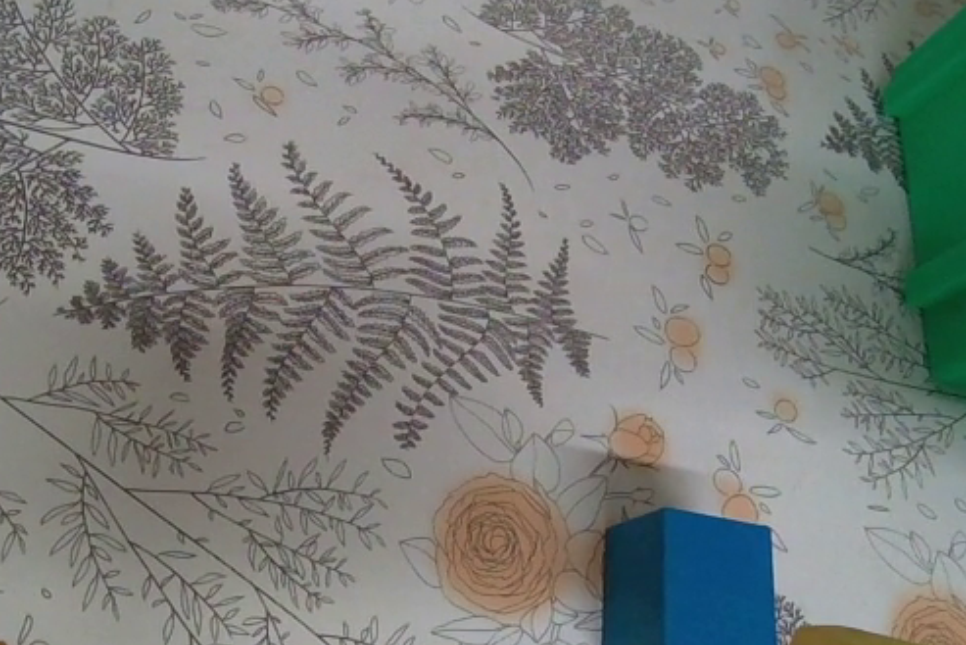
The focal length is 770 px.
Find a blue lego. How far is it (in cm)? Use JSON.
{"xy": [688, 577], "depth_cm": 19.0}
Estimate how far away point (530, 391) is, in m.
0.23
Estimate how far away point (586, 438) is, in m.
0.23
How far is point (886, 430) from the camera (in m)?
0.26
